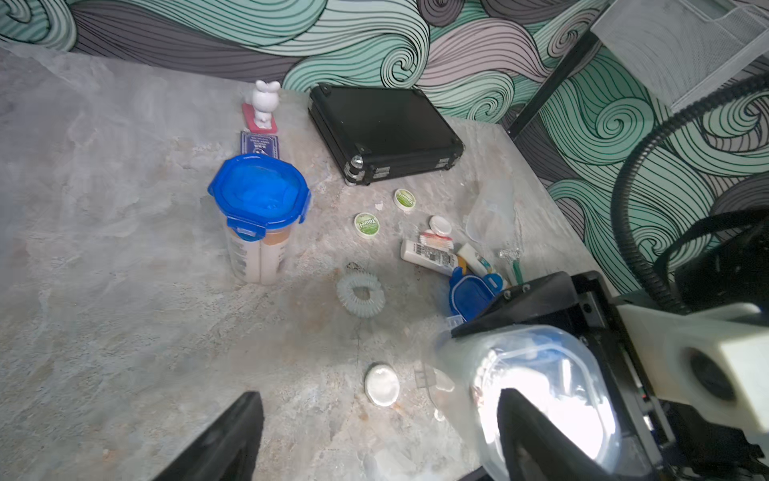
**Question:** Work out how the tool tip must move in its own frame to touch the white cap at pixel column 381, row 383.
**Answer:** The gripper should go 0.4 centimeters right, 21.7 centimeters down and 17.2 centimeters forward.

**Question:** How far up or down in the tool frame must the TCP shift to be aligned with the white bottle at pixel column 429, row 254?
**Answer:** You'd move 13.0 centimeters down.

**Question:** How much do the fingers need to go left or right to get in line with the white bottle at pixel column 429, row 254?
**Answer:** Should be 8.5 centimeters right.

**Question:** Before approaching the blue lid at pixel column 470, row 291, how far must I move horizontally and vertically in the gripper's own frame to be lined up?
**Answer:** In the gripper's frame, pointing the fingers straight at the blue lid at pixel column 470, row 291 calls for a shift of 15.1 centimeters right and 17.4 centimeters down.

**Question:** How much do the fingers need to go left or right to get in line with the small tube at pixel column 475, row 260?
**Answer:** Should be 17.5 centimeters right.

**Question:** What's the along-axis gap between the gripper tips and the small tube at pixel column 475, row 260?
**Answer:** 36.1 centimeters in the pointing direction.

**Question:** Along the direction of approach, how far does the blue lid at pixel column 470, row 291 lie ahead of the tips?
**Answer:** Roughly 30.0 centimeters.

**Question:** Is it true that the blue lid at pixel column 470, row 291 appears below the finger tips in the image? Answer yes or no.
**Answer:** No.

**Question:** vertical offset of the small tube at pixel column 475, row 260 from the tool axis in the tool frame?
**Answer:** Go 15.5 centimeters down.

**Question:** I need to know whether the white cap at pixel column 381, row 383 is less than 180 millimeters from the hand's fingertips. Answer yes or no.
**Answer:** No

